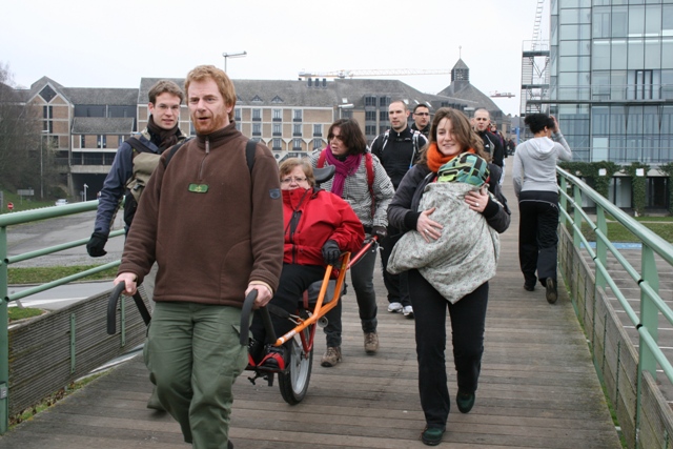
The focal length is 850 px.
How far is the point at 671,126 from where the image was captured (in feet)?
189

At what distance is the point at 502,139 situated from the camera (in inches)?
425

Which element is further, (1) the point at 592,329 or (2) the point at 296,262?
(1) the point at 592,329

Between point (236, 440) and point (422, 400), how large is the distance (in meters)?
0.99

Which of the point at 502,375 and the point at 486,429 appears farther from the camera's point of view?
the point at 502,375

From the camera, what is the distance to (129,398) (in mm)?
5164

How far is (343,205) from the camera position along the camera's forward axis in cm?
494

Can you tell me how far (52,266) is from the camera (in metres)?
31.1

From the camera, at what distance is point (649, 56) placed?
187 feet

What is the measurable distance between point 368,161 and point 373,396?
1.81m

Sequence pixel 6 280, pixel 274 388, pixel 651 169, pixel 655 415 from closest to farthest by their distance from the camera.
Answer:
pixel 655 415 → pixel 6 280 → pixel 274 388 → pixel 651 169

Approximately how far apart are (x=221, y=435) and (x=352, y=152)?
10.2 ft

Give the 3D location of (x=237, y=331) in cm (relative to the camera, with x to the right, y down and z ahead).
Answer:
(-40, 43, 340)

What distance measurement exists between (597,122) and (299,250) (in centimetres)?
5714

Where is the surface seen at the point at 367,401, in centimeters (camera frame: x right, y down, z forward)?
(19, 107, 512)

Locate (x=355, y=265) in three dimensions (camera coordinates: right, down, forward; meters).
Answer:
(0.14, 0.29, 5.91)

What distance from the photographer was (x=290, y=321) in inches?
184

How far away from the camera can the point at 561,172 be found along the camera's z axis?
1020 centimetres

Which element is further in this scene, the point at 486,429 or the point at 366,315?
the point at 366,315

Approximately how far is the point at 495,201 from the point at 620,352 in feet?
3.57

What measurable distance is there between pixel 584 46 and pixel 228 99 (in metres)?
57.8

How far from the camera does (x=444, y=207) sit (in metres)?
4.27

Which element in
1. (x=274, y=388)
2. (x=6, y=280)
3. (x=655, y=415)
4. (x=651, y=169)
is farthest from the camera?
(x=651, y=169)
